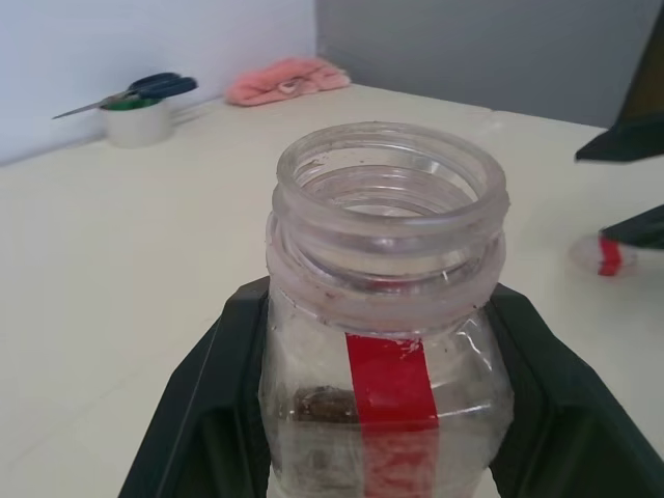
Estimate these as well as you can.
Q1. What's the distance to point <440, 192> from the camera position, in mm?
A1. 76 mm

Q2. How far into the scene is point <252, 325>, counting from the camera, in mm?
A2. 70 mm

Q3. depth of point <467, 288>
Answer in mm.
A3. 65 mm

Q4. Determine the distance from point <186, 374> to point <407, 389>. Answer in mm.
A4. 35 mm

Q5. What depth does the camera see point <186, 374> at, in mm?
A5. 65 mm

